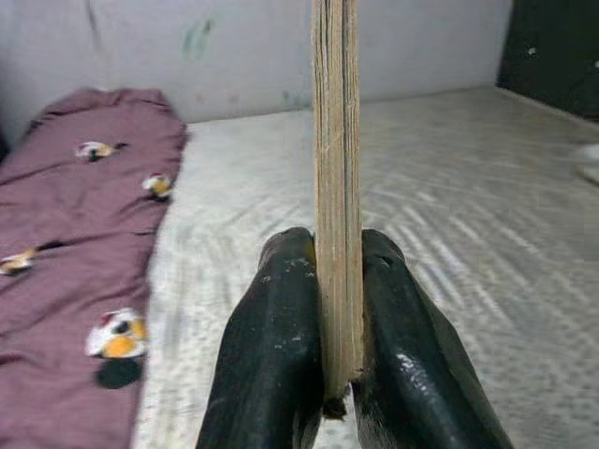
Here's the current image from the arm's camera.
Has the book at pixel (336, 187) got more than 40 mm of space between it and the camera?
yes
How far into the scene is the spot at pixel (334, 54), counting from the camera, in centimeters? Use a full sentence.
The distance from the camera to the spot at pixel (334, 54) is 8 cm.
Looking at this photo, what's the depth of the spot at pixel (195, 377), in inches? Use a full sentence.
Along the camera's viewing axis, the spot at pixel (195, 377) is 19 in out.
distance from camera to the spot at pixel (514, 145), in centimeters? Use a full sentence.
From the lens, the spot at pixel (514, 145) is about 102 cm away.
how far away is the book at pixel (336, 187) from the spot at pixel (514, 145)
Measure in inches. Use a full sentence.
The estimated distance from the book at pixel (336, 187) to the spot at pixel (514, 145) is 44 in.
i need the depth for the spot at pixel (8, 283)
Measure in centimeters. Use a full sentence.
The estimated depth of the spot at pixel (8, 283) from the camera is 64 cm.
